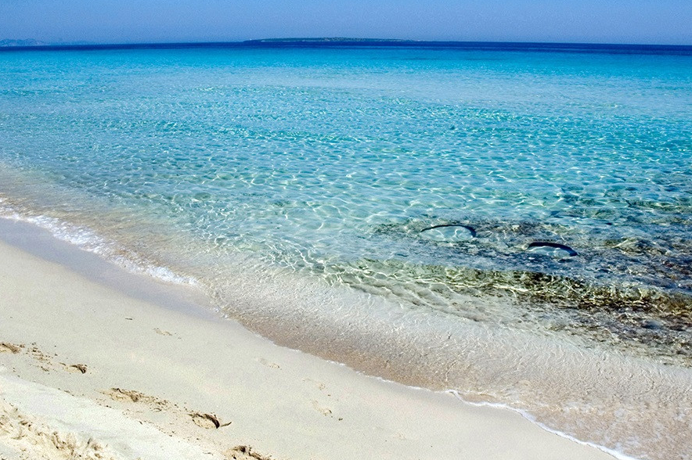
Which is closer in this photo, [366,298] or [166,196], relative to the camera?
[366,298]

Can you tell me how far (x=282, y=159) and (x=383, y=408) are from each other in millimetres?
8996

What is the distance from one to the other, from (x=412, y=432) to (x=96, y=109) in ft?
67.2

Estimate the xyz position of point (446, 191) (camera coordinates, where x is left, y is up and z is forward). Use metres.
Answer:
(-1.70, 0.66, 9.94)

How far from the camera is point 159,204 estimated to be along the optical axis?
919 centimetres

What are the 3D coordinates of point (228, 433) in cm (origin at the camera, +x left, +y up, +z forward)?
(72, -125, 371)

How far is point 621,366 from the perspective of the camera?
4.81 meters

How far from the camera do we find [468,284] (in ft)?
20.9

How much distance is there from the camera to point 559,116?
64.2 feet

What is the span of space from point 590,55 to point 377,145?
72350mm

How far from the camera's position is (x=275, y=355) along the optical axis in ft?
16.2

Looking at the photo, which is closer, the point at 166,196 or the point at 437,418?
the point at 437,418

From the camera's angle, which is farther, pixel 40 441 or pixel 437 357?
pixel 437 357

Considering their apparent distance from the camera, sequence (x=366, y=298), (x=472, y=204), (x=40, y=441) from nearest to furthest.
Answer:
(x=40, y=441), (x=366, y=298), (x=472, y=204)

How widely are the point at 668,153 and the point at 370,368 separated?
38.0 feet

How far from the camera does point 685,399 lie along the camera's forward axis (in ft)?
14.3

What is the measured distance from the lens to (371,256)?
7164mm

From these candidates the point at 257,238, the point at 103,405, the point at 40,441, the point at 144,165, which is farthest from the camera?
the point at 144,165

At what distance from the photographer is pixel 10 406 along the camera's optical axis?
3.40m

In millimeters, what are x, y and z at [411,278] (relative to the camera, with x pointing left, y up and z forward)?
(-723, -537, 6536)

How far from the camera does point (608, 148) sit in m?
14.0

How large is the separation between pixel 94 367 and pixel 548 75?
39.6 m

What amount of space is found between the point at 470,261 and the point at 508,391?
2.66 m
